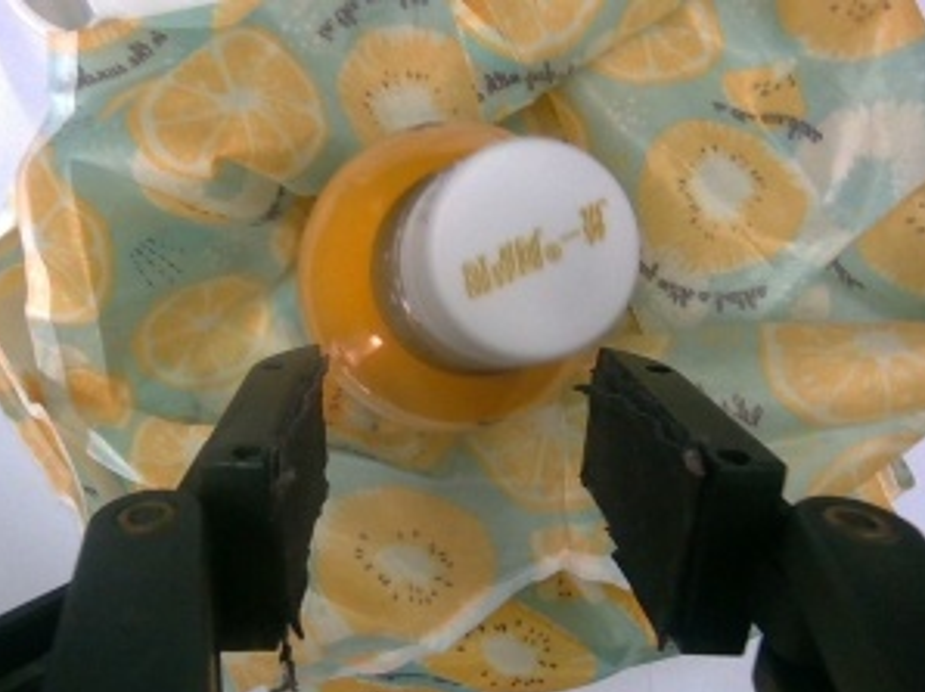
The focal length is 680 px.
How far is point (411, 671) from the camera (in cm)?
20.7
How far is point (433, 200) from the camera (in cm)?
8.9
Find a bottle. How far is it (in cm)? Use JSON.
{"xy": [470, 240], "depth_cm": 8.8}
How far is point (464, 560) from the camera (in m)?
0.183
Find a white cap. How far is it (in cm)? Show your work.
Pixel: (516, 234)
Edge pixels: (496, 146), (535, 360)
Apparent size = sqrt((535 - 496)**2 + (360 - 146)**2) = 218 px
Real size ~ 2.8 cm
Distance = focal length * real size / apparent size = 680 * 2.8 / 218 = 8.7 cm
